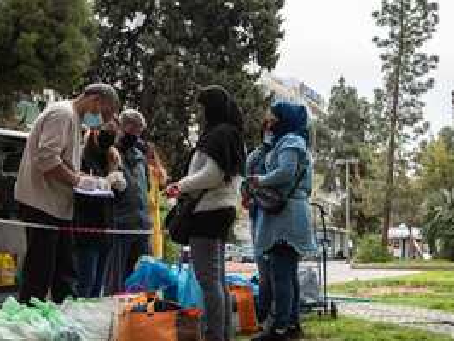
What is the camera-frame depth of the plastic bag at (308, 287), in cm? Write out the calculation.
Edges: (308, 265), (311, 304)
Real size across the line of sight ≈ 38.4 cm
Size in the image = √((311 − 308)² + (304 − 265)²) = 39 px
Focal length ≈ 830 px
Distance from the camera = focal length × real size / size in the image = 830 × 38.4 / 39 = 817.2 cm
